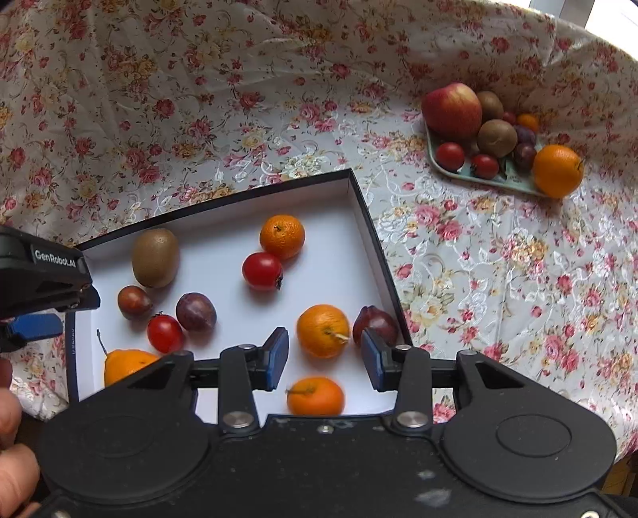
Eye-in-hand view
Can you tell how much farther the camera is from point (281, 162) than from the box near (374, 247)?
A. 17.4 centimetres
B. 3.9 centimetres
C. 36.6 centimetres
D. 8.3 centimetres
D.

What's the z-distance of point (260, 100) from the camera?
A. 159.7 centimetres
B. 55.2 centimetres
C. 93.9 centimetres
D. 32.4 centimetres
D.

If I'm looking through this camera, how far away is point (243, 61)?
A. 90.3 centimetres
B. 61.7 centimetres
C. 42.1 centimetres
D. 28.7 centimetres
D.

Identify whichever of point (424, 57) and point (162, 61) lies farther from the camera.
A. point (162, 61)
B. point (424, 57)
B.

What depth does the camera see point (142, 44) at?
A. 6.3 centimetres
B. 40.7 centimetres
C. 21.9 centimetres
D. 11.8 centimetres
C.

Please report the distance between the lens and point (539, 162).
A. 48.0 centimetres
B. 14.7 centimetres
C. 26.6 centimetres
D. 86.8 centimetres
C.

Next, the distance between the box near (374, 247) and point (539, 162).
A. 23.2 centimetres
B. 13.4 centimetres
A.

